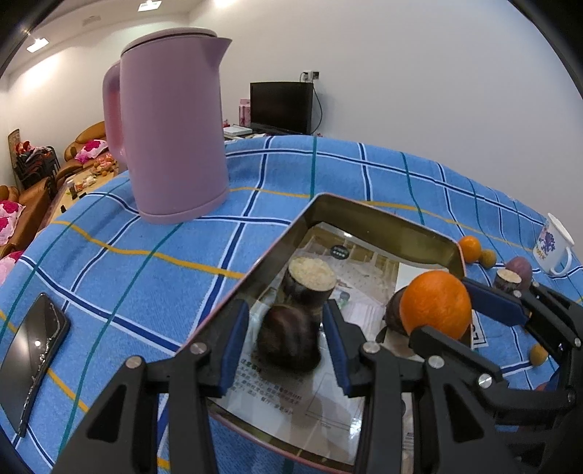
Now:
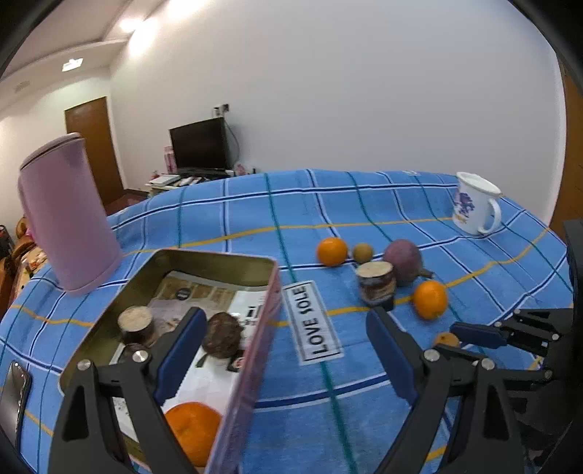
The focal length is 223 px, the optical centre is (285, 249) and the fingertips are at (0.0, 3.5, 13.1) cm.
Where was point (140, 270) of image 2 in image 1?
[304, 212]
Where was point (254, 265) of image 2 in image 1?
[419, 240]
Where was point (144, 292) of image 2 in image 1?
[295, 239]
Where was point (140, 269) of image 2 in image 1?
[303, 211]
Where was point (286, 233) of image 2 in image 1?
[426, 218]
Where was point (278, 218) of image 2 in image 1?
[417, 200]
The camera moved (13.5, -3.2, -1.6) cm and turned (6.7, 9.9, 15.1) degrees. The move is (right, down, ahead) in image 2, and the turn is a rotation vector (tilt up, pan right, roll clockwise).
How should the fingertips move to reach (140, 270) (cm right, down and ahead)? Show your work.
Match in image 1: (304, 212)
Lens distortion: too large to triangulate
Estimated depth: about 20.2 cm
Right of the camera: about -15.6 cm
Down from the camera: about 2.2 cm
Offset = (right, down, depth) - fingertips = (-15.6, 2.2, 20.2) - (0.0, 3.5, 13.1) = (-15.6, -1.3, 7.1) cm
Between the fingers? no
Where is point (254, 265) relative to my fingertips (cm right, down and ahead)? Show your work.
Match in image 1: (419, 240)
Lens distortion: too large to triangulate
Estimated depth: about 21.9 cm
Right of the camera = (x - centre x) * depth / focal length = (254 - 285) * 21.9 / 223 = -3.0 cm
Down from the camera = (y - centre y) * depth / focal length = (265 - 249) * 21.9 / 223 = 1.6 cm
Offset = (right, down, depth) - fingertips = (-3.0, 1.6, 21.9) - (0.0, 3.5, 13.1) = (-3.0, -1.9, 8.8) cm
Between the fingers? no
